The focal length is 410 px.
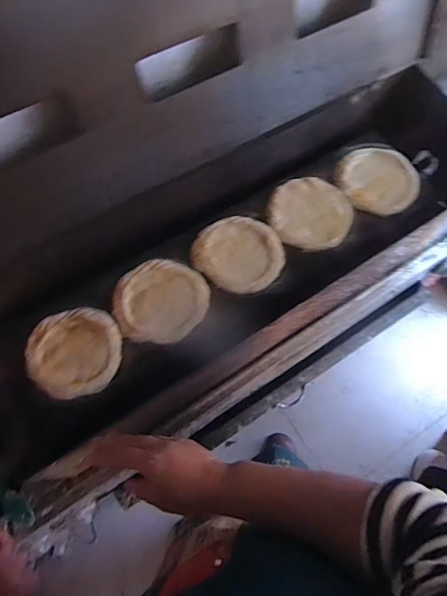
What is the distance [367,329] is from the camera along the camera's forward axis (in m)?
0.880

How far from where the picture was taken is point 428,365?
1437 millimetres

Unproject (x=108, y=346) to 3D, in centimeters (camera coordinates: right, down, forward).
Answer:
(-16.8, 7.1, 59.7)

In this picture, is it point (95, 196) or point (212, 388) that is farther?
point (212, 388)

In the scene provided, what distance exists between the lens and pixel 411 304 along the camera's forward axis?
0.924m

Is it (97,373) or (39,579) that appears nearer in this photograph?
(97,373)

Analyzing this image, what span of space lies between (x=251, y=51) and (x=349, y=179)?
0.279 metres

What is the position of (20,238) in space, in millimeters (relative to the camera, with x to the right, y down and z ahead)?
(-295, -87, 592)

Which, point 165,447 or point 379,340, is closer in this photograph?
point 165,447

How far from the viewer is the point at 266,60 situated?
1.966ft

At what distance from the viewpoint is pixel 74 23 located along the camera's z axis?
0.461 m

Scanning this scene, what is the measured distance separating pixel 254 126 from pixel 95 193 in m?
0.278

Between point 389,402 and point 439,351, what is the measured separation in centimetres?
28.4

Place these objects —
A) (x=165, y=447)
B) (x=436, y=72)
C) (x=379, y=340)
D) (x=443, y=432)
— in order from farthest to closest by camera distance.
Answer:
(x=379, y=340) > (x=443, y=432) > (x=436, y=72) > (x=165, y=447)

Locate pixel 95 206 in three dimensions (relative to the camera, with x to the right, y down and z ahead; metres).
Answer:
(-0.191, -0.138, 0.610)

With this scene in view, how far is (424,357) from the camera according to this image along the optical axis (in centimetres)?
145.6

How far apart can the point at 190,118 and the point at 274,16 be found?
6.86 inches

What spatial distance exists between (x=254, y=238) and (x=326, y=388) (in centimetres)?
86.7

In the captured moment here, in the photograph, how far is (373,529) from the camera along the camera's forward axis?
0.327 meters

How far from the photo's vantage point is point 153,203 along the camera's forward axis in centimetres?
65.7

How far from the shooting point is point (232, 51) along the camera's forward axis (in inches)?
22.49

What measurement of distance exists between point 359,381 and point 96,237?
3.584 feet

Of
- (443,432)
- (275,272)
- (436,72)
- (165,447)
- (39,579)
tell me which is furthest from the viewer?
(443,432)
